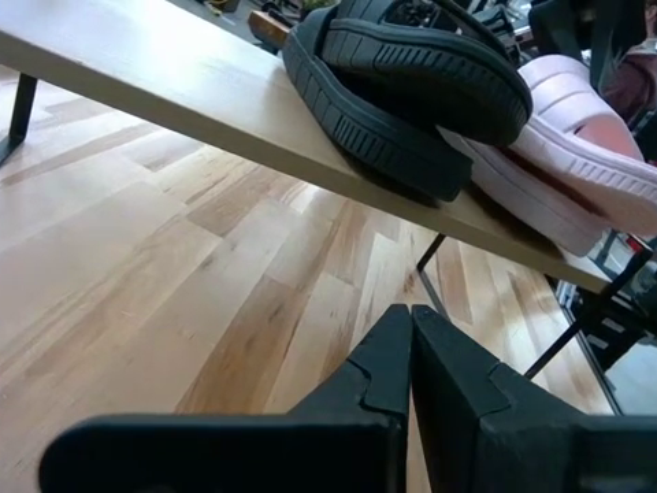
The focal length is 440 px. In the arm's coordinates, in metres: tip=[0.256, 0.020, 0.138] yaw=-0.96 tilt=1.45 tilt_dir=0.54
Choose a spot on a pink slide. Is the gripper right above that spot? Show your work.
Pink slide: at (520, 186)
Going straight down, the gripper lands: below the image
Error right in the image ~ 0.078 m
Error up in the image ~ 0.163 m
Image right, in the arm's axes = (cos(yaw), sin(yaw)) = (cos(-0.96), sin(-0.96)) = (0.574, -0.819)
Image up, in the arm's axes = (-sin(yaw), cos(yaw)) = (0.819, 0.574)
Move = error right * image right + error up * image up = 0.078 * (0.574, -0.819) + 0.163 * (0.819, 0.574) = (0.178, 0.030) m
New position = tip + move = (0.256, 0.020) + (0.178, 0.030) = (0.434, 0.050) m
Distance to move = sqrt(0.178**2 + 0.030**2) = 0.181 m
Lined up (within 0.02 m)? 0.181 >= 0.02, so no
